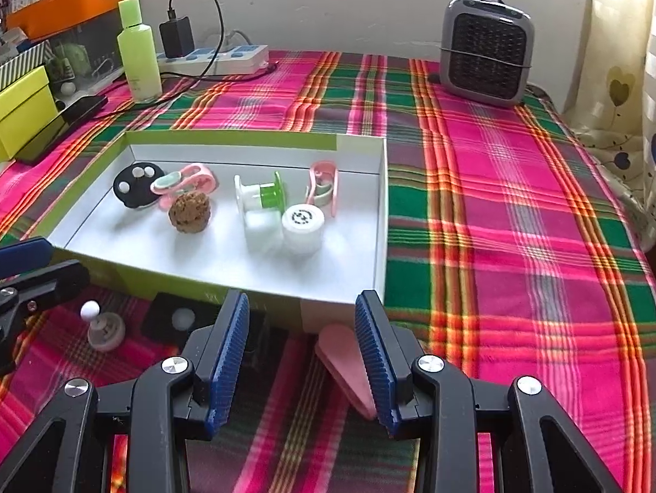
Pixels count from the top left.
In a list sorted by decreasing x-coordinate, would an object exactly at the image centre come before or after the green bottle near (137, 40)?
Before

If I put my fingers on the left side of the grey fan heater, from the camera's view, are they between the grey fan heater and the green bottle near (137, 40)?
Yes

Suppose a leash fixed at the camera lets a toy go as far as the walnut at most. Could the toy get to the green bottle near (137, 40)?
No

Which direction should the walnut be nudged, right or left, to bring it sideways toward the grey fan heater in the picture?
Right

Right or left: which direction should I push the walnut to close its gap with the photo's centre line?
Right

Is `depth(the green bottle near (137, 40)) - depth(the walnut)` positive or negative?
Positive

